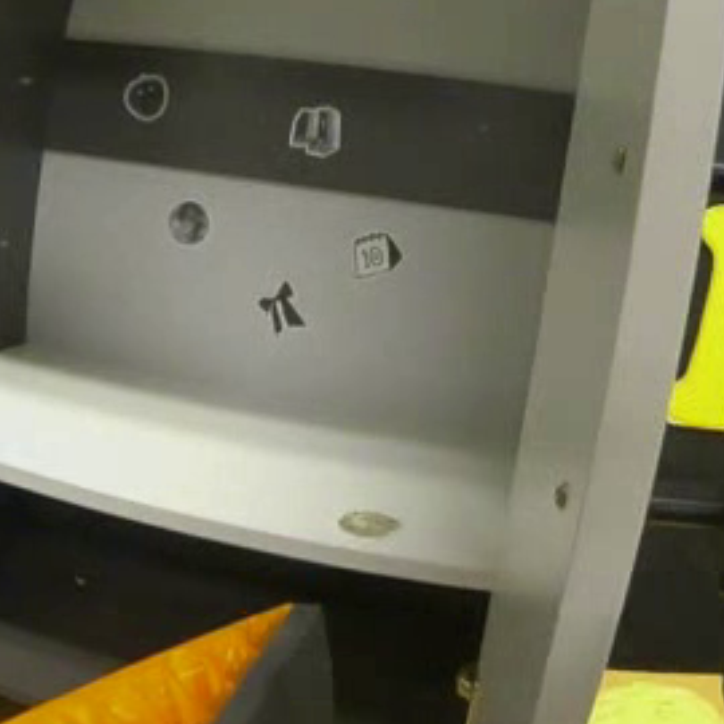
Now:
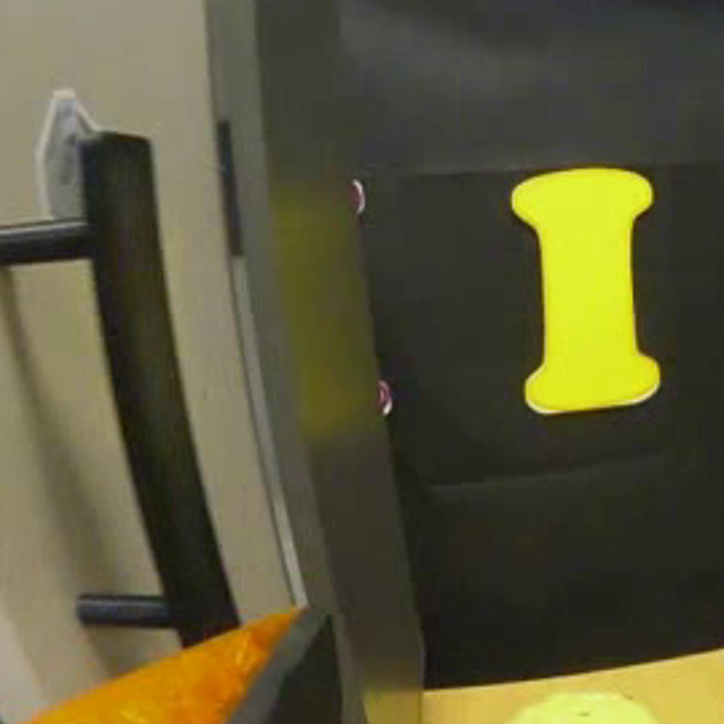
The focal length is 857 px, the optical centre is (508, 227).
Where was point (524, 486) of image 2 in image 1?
hidden
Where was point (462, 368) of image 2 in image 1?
hidden
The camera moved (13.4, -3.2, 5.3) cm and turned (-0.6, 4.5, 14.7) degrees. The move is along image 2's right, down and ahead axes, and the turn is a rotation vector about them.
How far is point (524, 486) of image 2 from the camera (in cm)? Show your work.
In image 1: hidden, so can't triangulate
Depth ≈ 99.3 cm
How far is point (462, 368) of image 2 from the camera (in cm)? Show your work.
In image 1: hidden, so can't triangulate
Depth ≈ 97.5 cm
